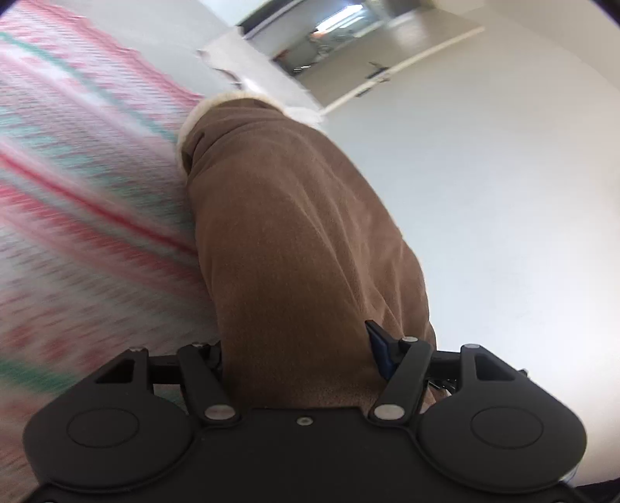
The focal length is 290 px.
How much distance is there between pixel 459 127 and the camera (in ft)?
4.49

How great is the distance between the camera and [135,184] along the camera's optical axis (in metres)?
0.20

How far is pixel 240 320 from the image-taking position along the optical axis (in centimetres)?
10.5

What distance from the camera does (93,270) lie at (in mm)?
147

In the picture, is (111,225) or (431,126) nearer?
(111,225)

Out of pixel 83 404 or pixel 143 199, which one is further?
pixel 143 199

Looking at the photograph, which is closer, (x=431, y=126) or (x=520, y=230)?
(x=520, y=230)

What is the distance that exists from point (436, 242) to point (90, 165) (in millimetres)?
1463

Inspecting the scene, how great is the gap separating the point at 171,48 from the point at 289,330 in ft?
1.81

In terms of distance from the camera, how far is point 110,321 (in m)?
0.14

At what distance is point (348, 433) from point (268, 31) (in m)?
3.87

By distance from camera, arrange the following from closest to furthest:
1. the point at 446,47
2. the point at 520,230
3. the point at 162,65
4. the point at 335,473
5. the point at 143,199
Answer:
1. the point at 335,473
2. the point at 143,199
3. the point at 162,65
4. the point at 520,230
5. the point at 446,47

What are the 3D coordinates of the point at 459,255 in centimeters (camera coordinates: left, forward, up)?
(-77.2, 127.9, 3.9)

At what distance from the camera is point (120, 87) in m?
0.23

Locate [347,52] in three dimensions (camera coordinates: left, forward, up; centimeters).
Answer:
(-38.6, 202.6, 185.4)

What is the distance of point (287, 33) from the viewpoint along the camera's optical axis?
107.64 inches

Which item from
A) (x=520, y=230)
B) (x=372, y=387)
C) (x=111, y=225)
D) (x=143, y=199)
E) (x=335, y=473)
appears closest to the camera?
(x=335, y=473)

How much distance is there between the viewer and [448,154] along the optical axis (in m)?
1.39

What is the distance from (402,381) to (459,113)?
183.8 centimetres

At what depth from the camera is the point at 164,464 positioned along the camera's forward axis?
0.04 m

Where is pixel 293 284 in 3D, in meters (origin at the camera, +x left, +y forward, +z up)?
(0.004, 0.109, -0.008)

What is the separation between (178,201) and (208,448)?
22.7cm

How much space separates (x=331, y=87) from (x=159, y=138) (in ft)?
6.96
